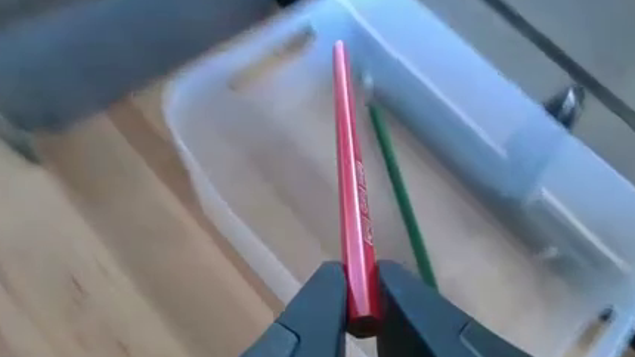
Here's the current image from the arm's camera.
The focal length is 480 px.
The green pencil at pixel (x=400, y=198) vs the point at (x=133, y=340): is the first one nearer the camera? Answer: No.
